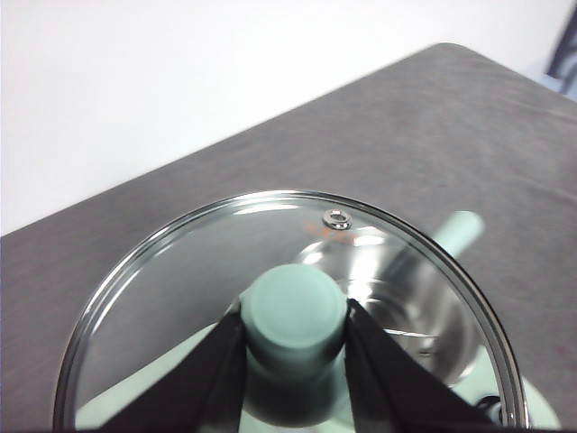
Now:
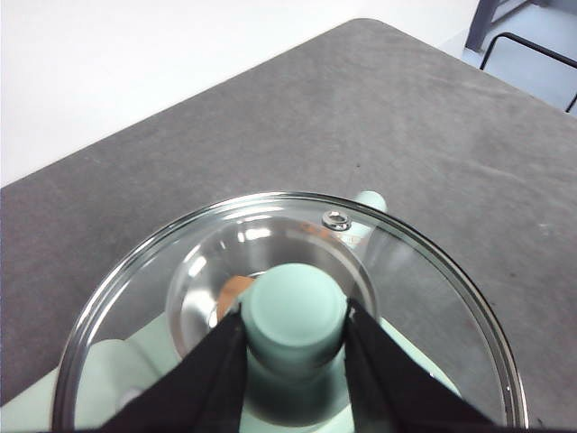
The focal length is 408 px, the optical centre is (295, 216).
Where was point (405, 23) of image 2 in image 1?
[487, 48]
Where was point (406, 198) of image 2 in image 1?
[491, 222]
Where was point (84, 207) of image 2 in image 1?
[188, 207]
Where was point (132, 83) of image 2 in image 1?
[235, 98]
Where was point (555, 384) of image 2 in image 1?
out of view
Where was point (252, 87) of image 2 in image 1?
[339, 105]
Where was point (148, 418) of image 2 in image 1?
on the gripper
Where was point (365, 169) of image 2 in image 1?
[449, 190]
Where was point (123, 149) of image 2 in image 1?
[222, 157]
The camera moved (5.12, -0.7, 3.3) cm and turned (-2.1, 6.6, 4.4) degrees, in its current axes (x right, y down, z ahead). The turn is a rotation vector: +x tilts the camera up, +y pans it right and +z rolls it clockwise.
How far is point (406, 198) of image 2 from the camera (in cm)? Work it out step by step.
In image 1: (491, 222)
Lens distortion: small
Without the rotation = (491, 222) rotated by (2.1, -6.6, -4.4) degrees = (435, 194)
Shift in x = 435 - 406 = 29 px
Pixels from centre = 435 - 295 = 140 px
Depth = (focal length × move right - pixels from centre × move ahead) / shift = (408 × 5.12 - 140 × 3.3) / 29 = (2088.96 - 462) / 29 = 1626.96 / 29 = 56.1 cm
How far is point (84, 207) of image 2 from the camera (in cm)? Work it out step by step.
In image 1: (188, 207)
Lens distortion: small
Without the rotation = (188, 207) rotated by (2.1, -6.6, -4.4) degrees = (135, 202)
Shift in x = 135 - 84 = 51 px
Pixels from centre = 135 - 295 = -160 px
Depth = (focal length × move right - pixels from centre × move ahead) / shift = (408 × 5.12 - (-160) × 3.3) / 51 = (2088.96 - (-528)) / 51 = 2616.96 / 51 = 51.3 cm
